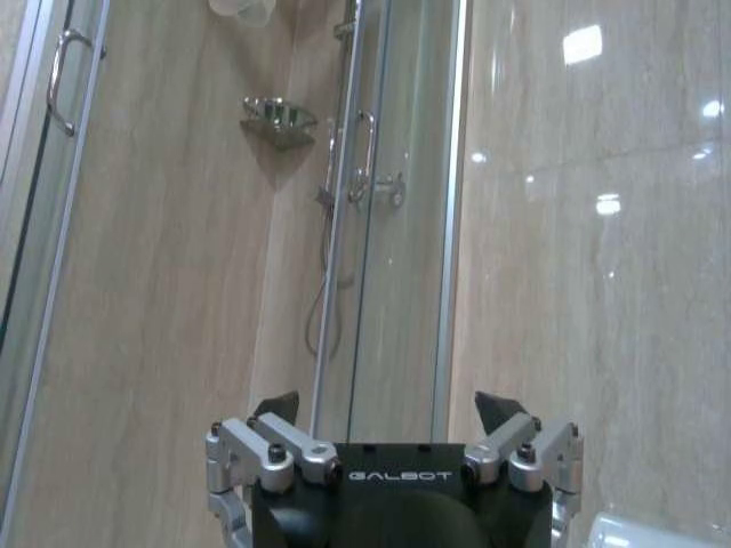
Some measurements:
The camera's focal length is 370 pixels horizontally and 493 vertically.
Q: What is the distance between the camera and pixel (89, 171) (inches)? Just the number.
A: 43.4
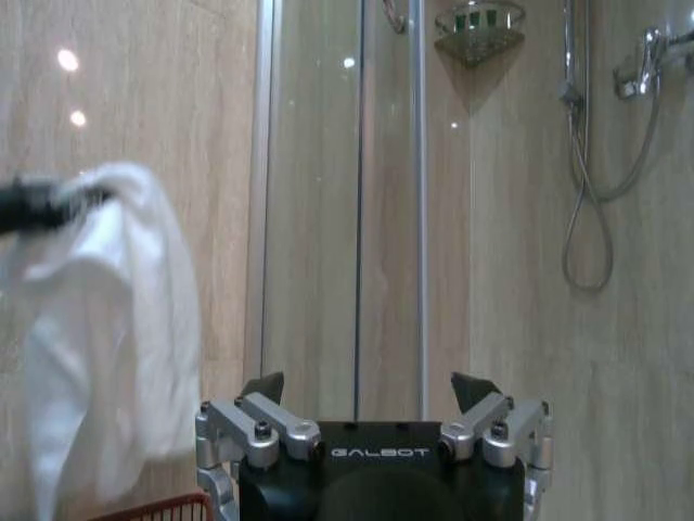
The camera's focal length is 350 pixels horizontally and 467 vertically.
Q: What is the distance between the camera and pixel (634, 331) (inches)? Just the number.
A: 36.1
